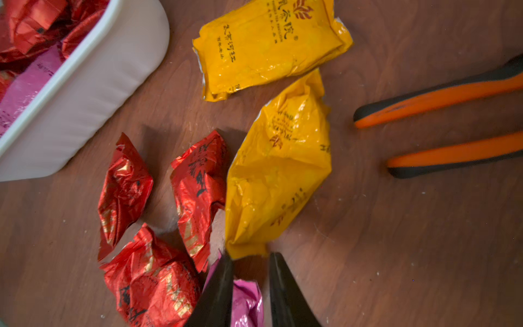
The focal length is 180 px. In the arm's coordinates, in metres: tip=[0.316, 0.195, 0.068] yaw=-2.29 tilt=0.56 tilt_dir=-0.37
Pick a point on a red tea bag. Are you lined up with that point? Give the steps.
Red tea bag: at (128, 184)
Where the gripper would land: (269, 231)
Error right in the picture ≈ -0.117 m
Error up in the picture ≈ 0.035 m
Picture right, in the arm's axes = (cos(yaw), sin(yaw)) = (cos(-2.29), sin(-2.29)) = (-0.659, -0.752)
Picture up, in the arm's axes = (-sin(yaw), cos(yaw)) = (0.752, -0.659)
Move = error right × picture right + error up × picture up = -0.117 × (-0.659, -0.752) + 0.035 × (0.752, -0.659) = (0.103, 0.065) m
Goal = tip + move = (0.316, 0.195) + (0.103, 0.065) = (0.419, 0.260) m
Distance to move = √(0.103² + 0.065²) = 0.122 m
Lined up (within 0.02 m)? 0.122 ≥ 0.02, so no
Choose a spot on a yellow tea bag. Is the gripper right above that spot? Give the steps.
Yellow tea bag: at (273, 39)
Where the gripper would land: (269, 231)
Error right in the picture ≈ 0.008 m
Error up in the picture ≈ 0.128 m
Picture right, in the arm's axes = (cos(yaw), sin(yaw)) = (cos(-2.29), sin(-2.29)) = (-0.659, -0.752)
Picture up, in the arm's axes = (-sin(yaw), cos(yaw)) = (0.752, -0.659)
Move = error right × picture right + error up × picture up = 0.008 × (-0.659, -0.752) + 0.128 × (0.752, -0.659) = (0.091, -0.090) m
Goal = tip + move = (0.316, 0.195) + (0.091, -0.090) = (0.407, 0.105) m
Distance to move = √(0.091² + (-0.090)²) = 0.128 m
Lined up (within 0.02 m)? 0.128 ≥ 0.02, so no
